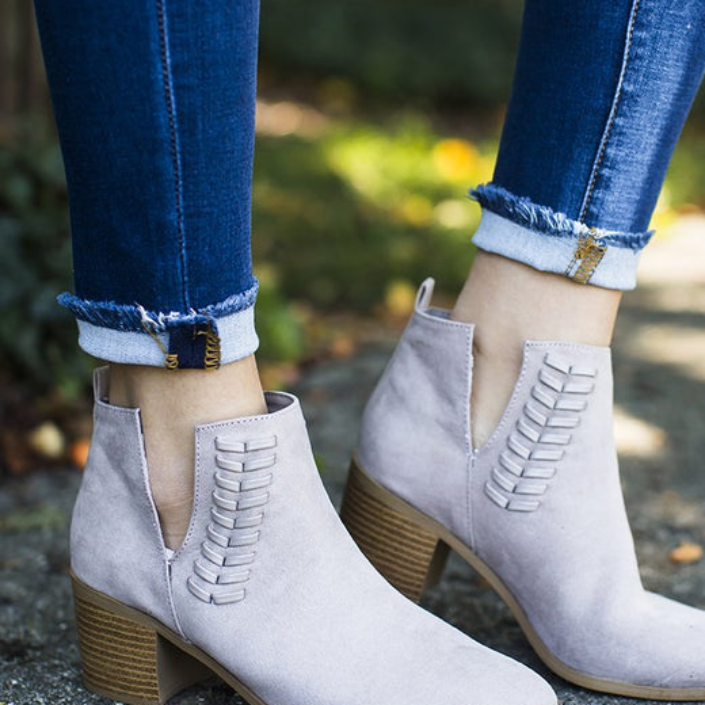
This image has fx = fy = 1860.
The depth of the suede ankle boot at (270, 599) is 93.4 cm.
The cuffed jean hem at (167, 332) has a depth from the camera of 89.8 cm.
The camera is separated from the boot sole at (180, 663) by 97.3 cm.
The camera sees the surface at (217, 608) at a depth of 93.2 cm.
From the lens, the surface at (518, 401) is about 99.2 cm away.
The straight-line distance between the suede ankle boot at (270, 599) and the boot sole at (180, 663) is 7.5 cm.
